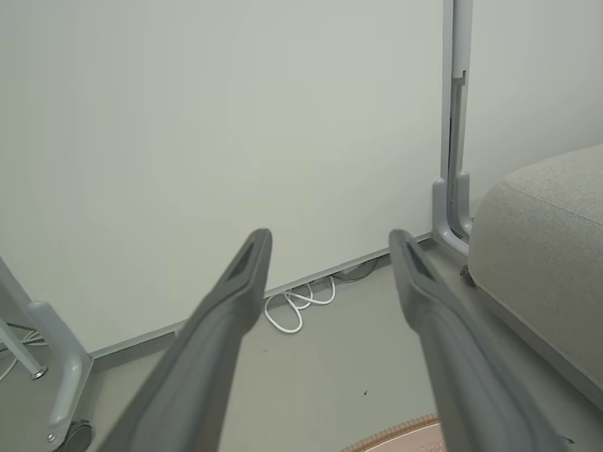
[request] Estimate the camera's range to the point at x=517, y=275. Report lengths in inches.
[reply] 19.0 in.
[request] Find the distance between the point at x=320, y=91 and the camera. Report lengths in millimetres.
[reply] 619 mm.
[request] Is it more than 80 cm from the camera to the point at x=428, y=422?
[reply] No.
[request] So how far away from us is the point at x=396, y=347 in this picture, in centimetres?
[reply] 65.9 cm.
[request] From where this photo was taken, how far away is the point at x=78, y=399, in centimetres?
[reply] 66.9 cm.
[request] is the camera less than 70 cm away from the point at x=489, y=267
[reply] Yes.
